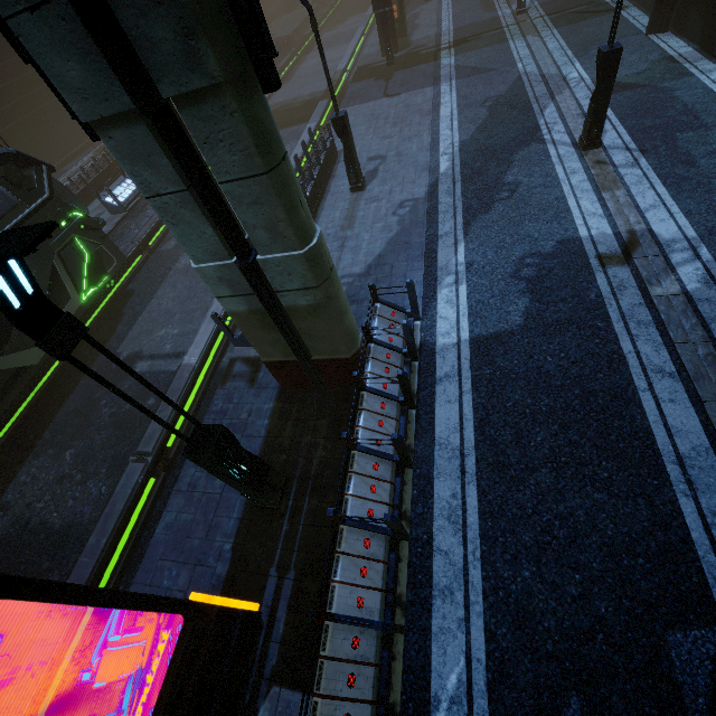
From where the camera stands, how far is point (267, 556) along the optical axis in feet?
20.4

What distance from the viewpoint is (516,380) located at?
23.1 feet

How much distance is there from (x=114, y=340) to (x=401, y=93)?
1791cm

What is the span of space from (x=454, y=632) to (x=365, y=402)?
3687 mm

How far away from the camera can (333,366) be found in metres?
7.21

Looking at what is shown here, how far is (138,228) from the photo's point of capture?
18078 mm

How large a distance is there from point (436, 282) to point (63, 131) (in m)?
37.0

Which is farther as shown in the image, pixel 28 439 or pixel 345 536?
pixel 28 439

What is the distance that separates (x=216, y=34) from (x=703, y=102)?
15.3m

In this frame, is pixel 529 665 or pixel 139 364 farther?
pixel 139 364

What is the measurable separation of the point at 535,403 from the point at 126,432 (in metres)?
10.7

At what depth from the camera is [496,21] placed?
855 inches

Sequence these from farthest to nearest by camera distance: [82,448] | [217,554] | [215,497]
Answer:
1. [82,448]
2. [215,497]
3. [217,554]

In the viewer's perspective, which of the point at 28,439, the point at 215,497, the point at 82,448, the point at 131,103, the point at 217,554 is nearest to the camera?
the point at 131,103

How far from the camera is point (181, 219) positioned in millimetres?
4969

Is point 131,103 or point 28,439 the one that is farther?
point 28,439

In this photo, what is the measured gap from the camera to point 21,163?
11.5 meters

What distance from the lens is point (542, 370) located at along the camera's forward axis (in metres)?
7.05

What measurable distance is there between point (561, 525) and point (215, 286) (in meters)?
6.59

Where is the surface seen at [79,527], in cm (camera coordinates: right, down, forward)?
(-686, 418, 883)

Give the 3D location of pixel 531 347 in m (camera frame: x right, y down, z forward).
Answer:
(3.61, -0.22, 7.42)

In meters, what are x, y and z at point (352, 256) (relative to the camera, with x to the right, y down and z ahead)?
(-0.15, -3.08, 10.91)

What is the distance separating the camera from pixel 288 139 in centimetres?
2166
